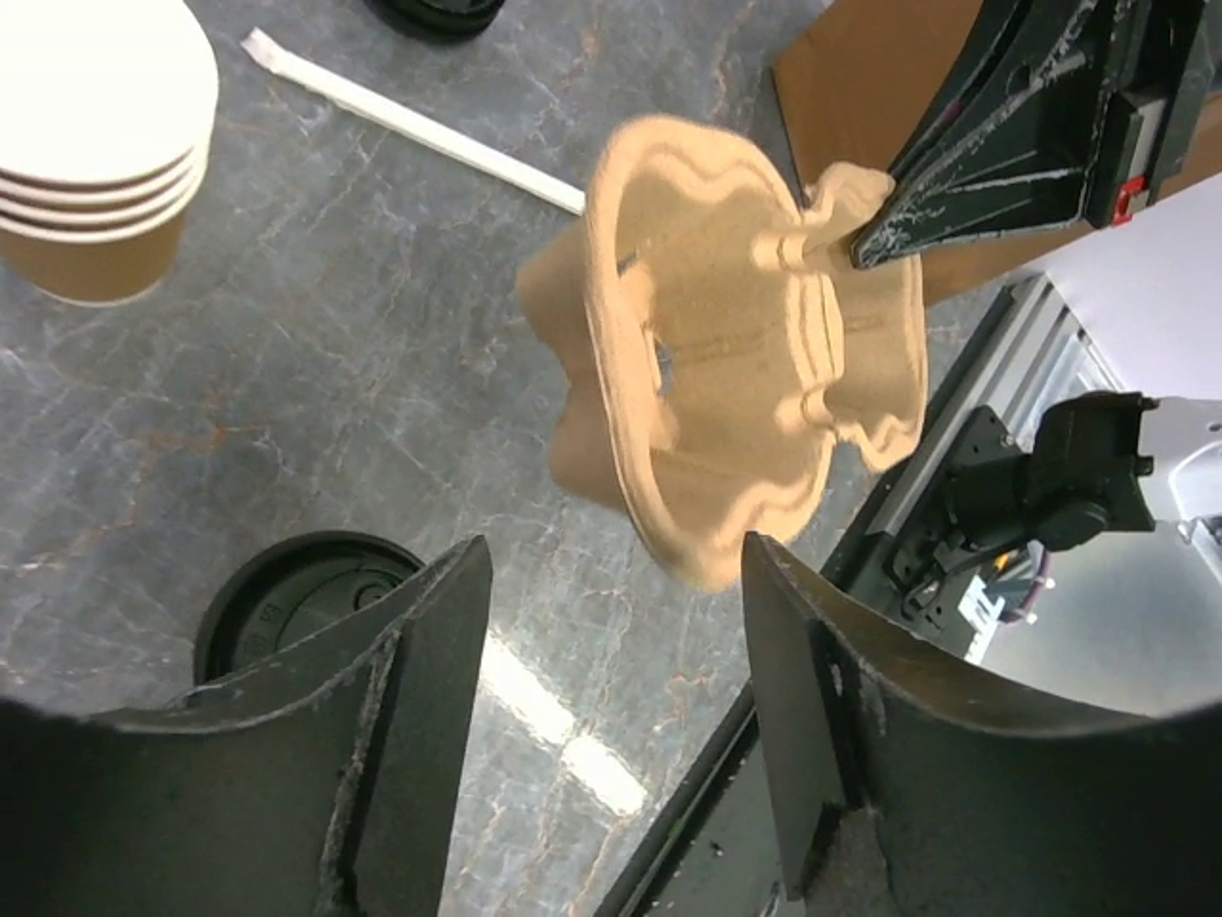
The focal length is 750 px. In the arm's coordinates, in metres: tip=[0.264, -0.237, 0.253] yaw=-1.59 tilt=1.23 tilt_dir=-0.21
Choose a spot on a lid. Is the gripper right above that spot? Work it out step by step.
Lid: pixel (107, 96)
Spot straight below the gripper: (379, 635)
Offset right in the picture ≈ -0.120 m
Offset up in the picture ≈ 0.149 m
Picture right, in the arm's axes = (cos(yaw), sin(yaw)) = (cos(-1.59), sin(-1.59)) = (-0.019, -1.000)
Picture up, in the arm's axes = (-sin(yaw), cos(yaw)) = (1.000, -0.019)
Move = offset right * picture right + offset up * picture up = -0.120 * (-0.019, -1.000) + 0.149 * (1.000, -0.019) = (0.151, 0.117) m
Goal = tip + move = (0.264, -0.237) + (0.151, 0.117) = (0.415, -0.120) m
Distance to move = sqrt(0.151^2 + 0.117^2) = 0.191 m
Lined up (within 0.02 m)? 0.191 >= 0.02, so no
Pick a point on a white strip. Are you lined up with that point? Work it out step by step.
White strip: pixel (270, 56)
Spot straight below the gripper: (379, 635)
Offset right in the picture ≈ -0.085 m
Offset up in the picture ≈ 0.289 m
Picture right, in the arm's axes = (cos(yaw), sin(yaw)) = (cos(-1.59), sin(-1.59)) = (-0.019, -1.000)
Picture up, in the arm's axes = (-sin(yaw), cos(yaw)) = (1.000, -0.019)
Move = offset right * picture right + offset up * picture up = -0.085 * (-0.019, -1.000) + 0.289 * (1.000, -0.019) = (0.291, 0.080) m
Goal = tip + move = (0.264, -0.237) + (0.291, 0.080) = (0.555, -0.157) m
Distance to move = sqrt(0.291^2 + 0.080^2) = 0.302 m
Lined up (within 0.02 m)? 0.302 >= 0.02, so no
